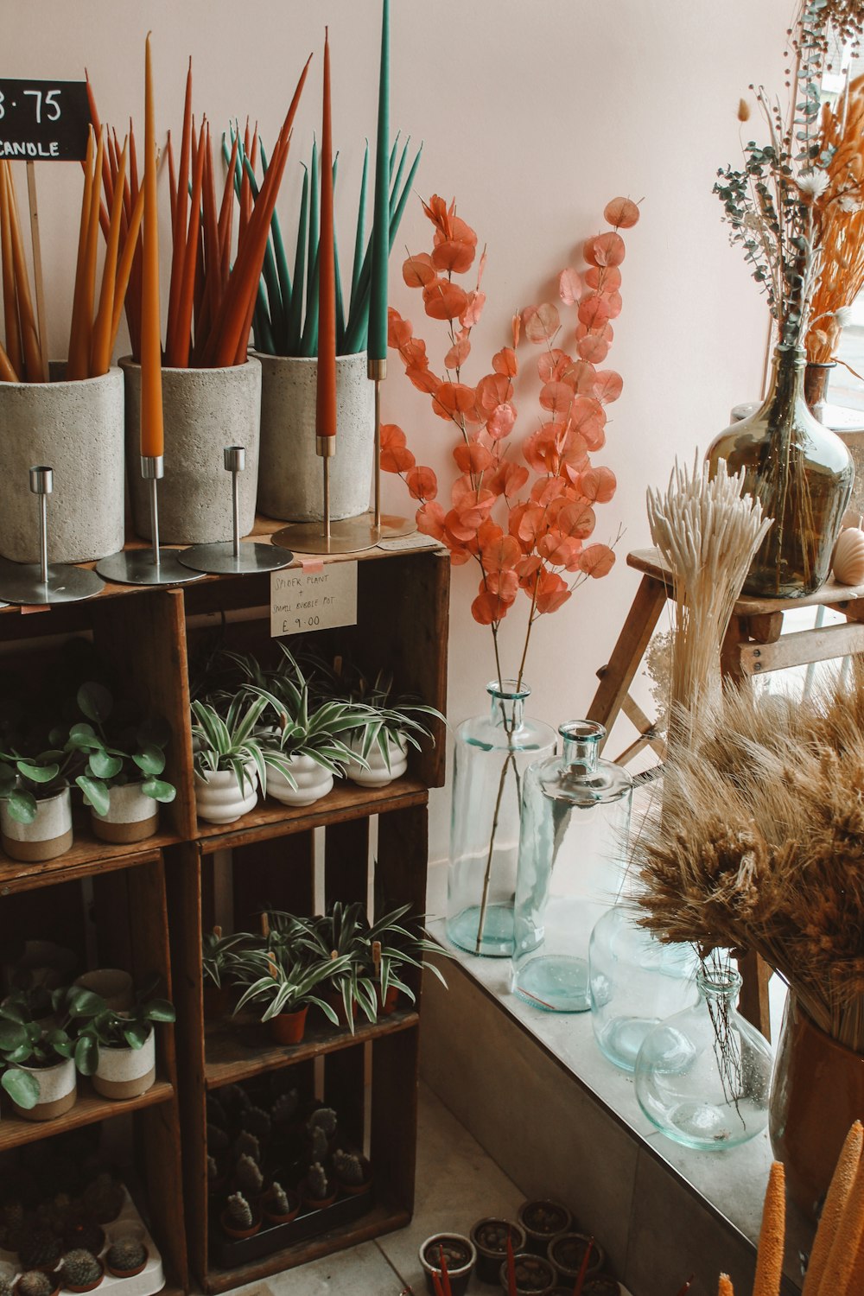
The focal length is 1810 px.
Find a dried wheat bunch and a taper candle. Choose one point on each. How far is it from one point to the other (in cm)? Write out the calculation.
Dried wheat bunch: at (702, 567), depth ≈ 157.2 cm
Taper candle: at (149, 289), depth ≈ 131.4 cm
Difference across the image ≈ 47.9 cm
Depth difference = 157.2 − 131.4 = 25.8 cm
Total distance = √(difference across the image² + depth difference²) = √(47.9² + 25.8²) = 54.4 cm
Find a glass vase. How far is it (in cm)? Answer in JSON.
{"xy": [566, 866], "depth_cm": 175.5}
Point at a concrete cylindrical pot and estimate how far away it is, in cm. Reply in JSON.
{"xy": [197, 451], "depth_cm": 143.0}
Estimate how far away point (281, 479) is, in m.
1.516
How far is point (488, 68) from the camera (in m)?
1.677
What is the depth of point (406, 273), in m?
1.639
